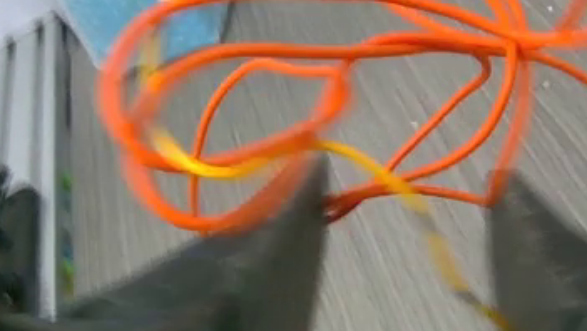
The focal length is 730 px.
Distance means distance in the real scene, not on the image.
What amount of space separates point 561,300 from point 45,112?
21.41 inches

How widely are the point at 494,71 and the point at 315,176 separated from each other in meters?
0.266

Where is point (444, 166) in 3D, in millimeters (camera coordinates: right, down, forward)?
(75, 0, 353)

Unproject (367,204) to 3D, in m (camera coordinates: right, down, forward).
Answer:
(0.039, 0.020, 0.373)

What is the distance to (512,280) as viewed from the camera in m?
0.101

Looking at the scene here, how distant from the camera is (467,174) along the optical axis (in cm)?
35.0

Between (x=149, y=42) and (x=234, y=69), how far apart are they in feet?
0.203

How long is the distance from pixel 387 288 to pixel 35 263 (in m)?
0.234

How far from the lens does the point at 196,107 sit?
491 mm

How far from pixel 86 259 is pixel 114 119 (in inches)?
3.79

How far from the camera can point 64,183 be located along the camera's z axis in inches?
20.85

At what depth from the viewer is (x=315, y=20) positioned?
48.6cm

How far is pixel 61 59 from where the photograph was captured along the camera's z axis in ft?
2.063

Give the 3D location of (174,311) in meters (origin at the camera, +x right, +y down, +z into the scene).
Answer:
(-0.011, 0.015, 0.078)

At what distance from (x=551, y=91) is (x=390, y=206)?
101mm

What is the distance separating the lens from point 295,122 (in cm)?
43.4

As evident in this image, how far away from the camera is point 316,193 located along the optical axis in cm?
13.1

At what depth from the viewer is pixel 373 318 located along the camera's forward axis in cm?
33.3
